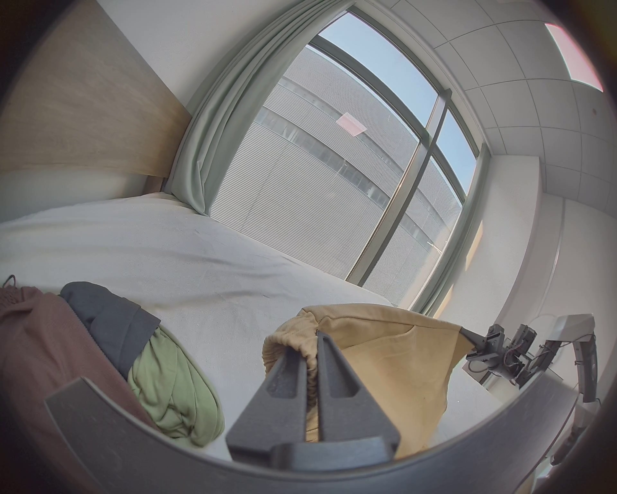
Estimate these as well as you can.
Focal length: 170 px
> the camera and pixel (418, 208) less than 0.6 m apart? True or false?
false
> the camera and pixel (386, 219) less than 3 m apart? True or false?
true
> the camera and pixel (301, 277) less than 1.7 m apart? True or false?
true
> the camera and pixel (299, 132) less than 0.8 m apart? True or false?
false
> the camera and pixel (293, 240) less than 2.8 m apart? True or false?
true
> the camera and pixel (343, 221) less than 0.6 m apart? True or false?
false
